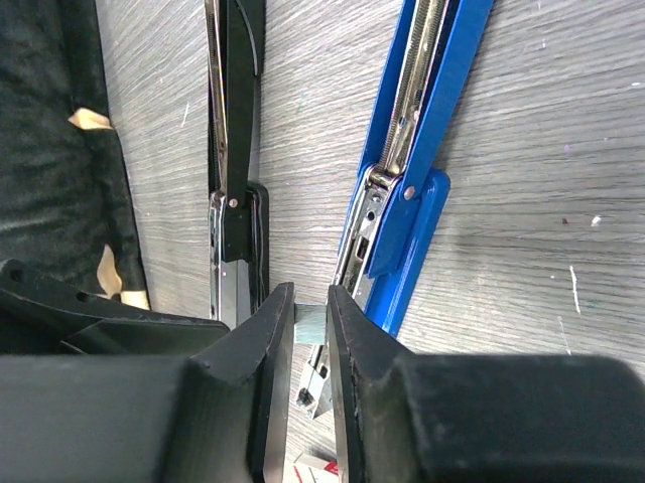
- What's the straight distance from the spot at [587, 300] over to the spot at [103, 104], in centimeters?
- It's about 53.9 cm.
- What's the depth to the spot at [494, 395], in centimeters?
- Estimated at 3.2 cm.
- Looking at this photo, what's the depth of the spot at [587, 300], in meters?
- The spot at [587, 300] sits about 0.135 m away.
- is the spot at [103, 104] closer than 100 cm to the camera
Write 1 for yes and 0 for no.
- 1
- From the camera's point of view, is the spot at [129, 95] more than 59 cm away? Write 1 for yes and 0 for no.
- 0
